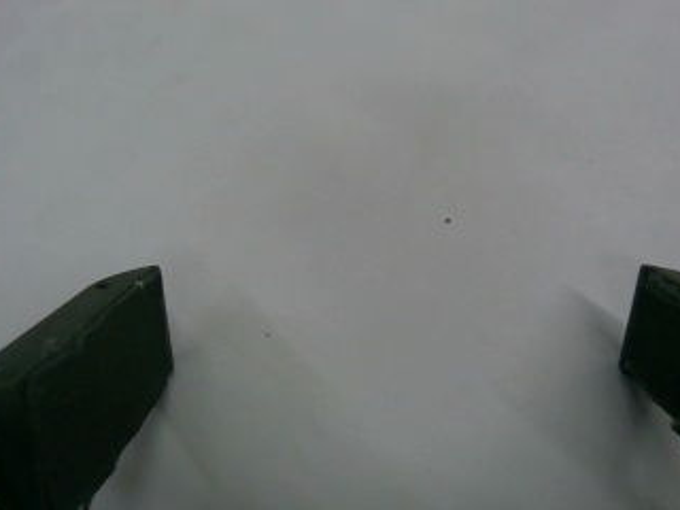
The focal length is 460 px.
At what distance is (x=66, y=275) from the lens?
0.107 m

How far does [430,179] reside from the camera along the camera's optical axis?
0.115 meters

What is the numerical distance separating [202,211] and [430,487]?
0.079 meters

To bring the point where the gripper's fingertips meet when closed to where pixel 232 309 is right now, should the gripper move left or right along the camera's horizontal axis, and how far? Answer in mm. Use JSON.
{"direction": "left", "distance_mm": 36}

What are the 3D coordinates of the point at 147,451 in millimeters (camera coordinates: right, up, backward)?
(-37, -38, -90)

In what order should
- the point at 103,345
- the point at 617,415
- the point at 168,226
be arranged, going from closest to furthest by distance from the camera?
1. the point at 103,345
2. the point at 617,415
3. the point at 168,226

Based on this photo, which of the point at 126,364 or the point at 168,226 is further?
the point at 168,226

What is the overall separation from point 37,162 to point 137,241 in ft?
0.128

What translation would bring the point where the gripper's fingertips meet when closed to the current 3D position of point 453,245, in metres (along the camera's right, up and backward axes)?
(0.014, 0.009, 0.005)

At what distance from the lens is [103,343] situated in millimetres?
67

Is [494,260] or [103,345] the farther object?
[494,260]

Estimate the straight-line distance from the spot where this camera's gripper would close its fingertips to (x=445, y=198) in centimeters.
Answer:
2.4

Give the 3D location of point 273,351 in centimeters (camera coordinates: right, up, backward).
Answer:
(-1.4, -2.0, -9.8)

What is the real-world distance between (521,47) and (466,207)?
0.059 metres

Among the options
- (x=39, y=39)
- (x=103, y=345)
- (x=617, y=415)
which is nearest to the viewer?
(x=103, y=345)

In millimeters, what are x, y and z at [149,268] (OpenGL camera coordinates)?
(-33, -2, -82)

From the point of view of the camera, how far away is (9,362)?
57 millimetres

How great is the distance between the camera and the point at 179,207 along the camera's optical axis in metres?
0.114

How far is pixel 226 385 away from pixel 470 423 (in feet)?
0.163

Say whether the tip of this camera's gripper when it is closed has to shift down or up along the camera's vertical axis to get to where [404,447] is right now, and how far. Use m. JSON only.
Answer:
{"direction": "down", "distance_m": 0.031}

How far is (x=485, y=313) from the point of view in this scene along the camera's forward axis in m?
0.099

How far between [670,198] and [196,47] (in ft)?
0.445

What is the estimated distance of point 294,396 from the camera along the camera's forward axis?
3.69 inches

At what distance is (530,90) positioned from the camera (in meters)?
0.126

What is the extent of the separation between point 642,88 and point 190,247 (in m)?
0.129

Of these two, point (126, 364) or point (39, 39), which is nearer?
point (126, 364)

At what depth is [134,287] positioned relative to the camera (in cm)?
7.5
